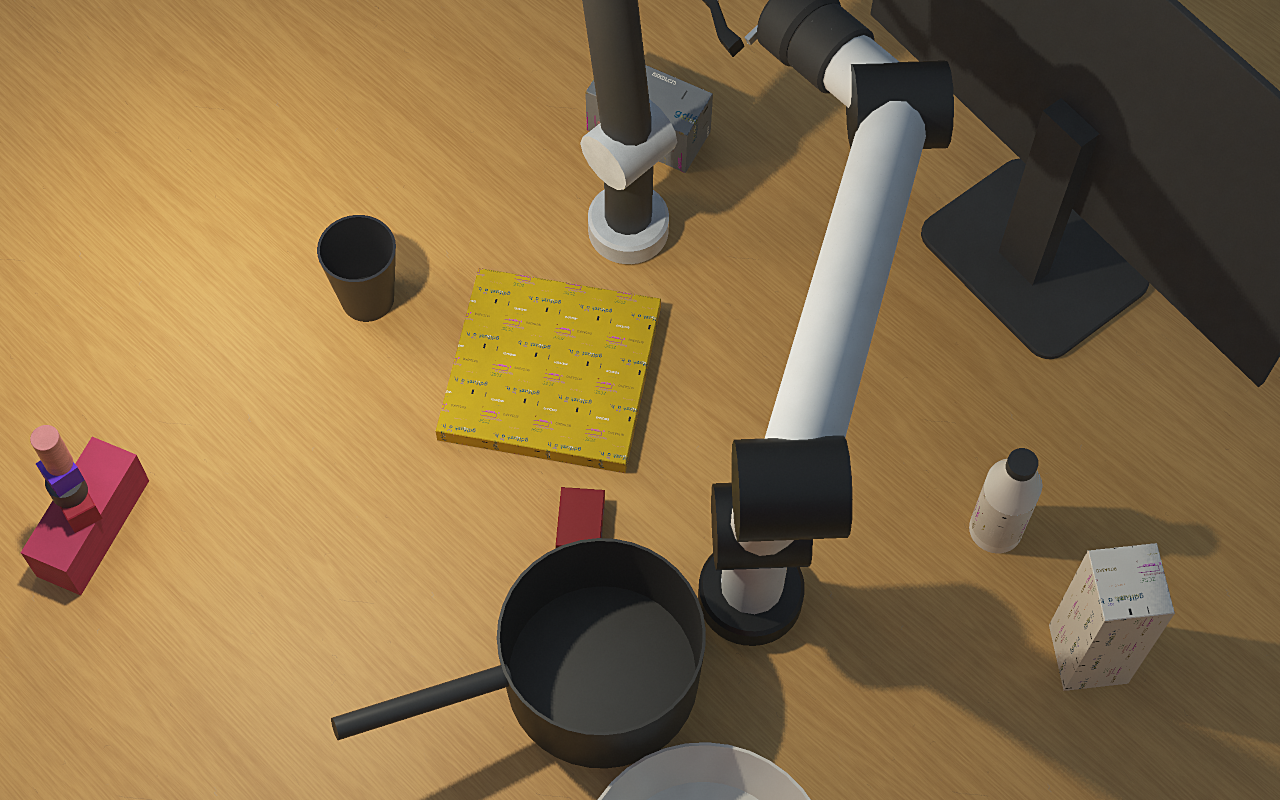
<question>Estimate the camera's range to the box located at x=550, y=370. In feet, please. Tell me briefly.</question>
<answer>Depth: 7.2 feet.</answer>
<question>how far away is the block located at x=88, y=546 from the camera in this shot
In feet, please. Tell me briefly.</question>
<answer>Close to 6.8 feet.</answer>
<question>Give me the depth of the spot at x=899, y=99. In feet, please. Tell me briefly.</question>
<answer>Its depth is about 6.1 feet.</answer>
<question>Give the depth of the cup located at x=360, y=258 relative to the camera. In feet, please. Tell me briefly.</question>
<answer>7.3 feet from the camera.</answer>
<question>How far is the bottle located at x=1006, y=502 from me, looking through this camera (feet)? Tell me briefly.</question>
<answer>Estimated at 6.6 feet.</answer>
